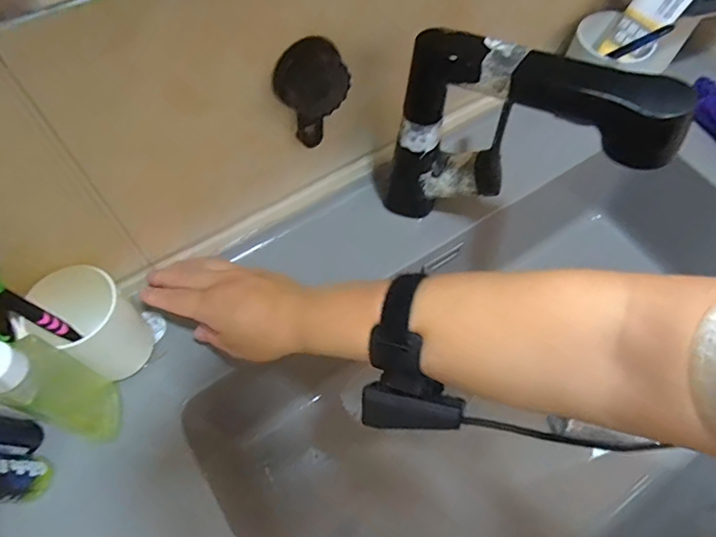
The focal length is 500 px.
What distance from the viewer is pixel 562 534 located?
491mm

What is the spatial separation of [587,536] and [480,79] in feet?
1.438

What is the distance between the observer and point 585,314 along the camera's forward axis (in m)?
0.251

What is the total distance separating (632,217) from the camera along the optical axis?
62.8 centimetres

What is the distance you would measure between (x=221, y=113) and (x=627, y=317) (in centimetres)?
29.8

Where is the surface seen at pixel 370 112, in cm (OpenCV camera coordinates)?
(1.2, -14.5, 46.1)

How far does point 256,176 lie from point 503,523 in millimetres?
428

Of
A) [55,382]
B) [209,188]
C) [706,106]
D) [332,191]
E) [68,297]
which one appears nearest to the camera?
[55,382]

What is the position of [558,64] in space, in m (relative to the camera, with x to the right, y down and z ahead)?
(0.134, -0.137, 0.332)

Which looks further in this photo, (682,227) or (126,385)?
(682,227)

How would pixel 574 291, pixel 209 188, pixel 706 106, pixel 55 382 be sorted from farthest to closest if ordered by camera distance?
1. pixel 706 106
2. pixel 209 188
3. pixel 55 382
4. pixel 574 291

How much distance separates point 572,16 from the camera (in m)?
0.563

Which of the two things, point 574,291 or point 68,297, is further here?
point 68,297

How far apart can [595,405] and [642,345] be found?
1.64 inches

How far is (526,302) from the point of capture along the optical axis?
26.9 cm

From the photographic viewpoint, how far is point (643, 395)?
0.756 ft

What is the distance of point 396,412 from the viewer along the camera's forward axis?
344mm

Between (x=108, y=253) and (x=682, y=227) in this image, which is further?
(x=682, y=227)

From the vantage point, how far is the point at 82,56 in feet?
0.901

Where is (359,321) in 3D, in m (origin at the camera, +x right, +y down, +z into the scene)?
(0.001, 0.035, 0.327)

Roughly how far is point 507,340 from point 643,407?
70 millimetres

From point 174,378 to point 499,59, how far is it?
1.251 feet

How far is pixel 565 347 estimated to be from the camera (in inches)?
10.04
